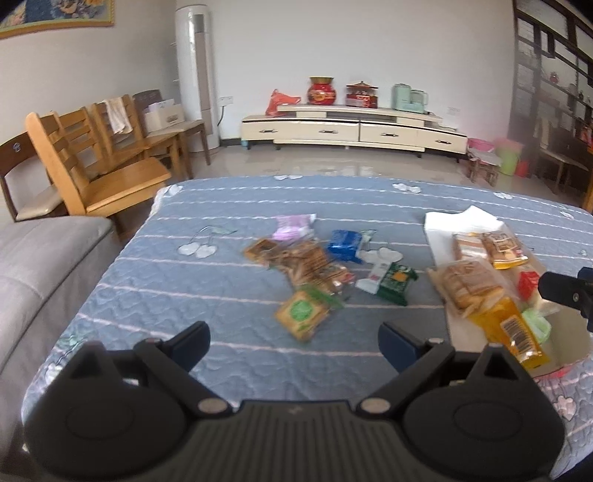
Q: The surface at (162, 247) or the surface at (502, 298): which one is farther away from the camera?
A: The surface at (162, 247).
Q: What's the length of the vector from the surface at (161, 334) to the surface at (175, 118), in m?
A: About 2.160 meters.
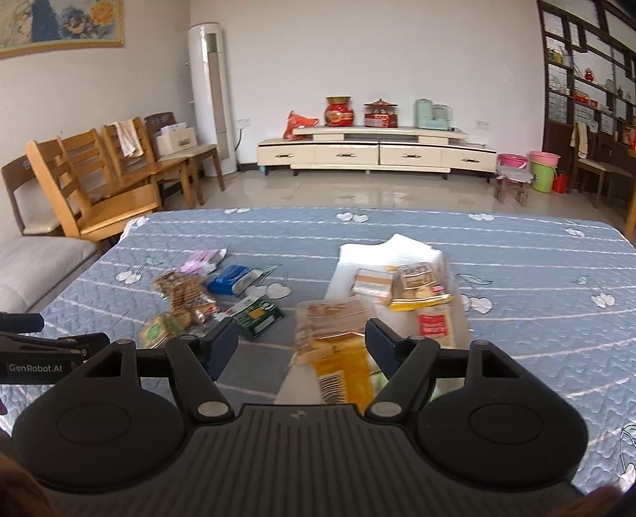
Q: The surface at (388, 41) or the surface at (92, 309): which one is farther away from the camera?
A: The surface at (388, 41).
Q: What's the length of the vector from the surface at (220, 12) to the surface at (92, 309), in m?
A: About 2.906 meters.
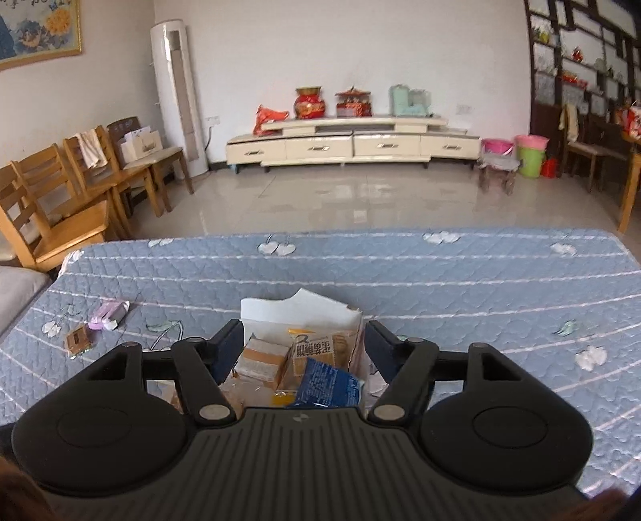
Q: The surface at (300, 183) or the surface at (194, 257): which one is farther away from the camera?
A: The surface at (300, 183).
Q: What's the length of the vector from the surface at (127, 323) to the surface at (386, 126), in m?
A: About 2.369 meters.
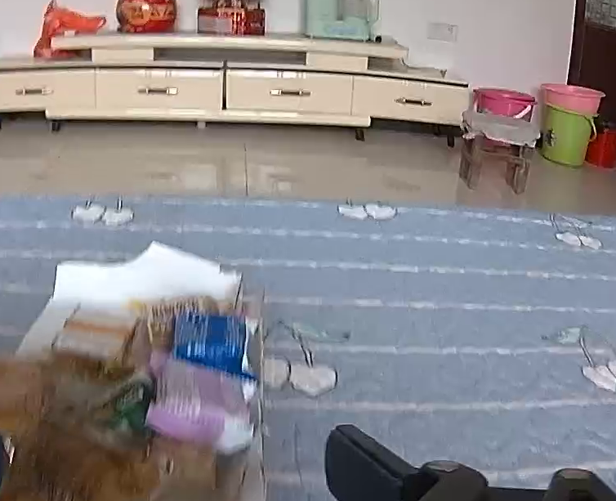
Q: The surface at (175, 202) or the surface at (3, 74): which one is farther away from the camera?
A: The surface at (3, 74).
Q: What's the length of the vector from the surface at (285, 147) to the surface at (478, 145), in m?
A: About 0.786 meters.
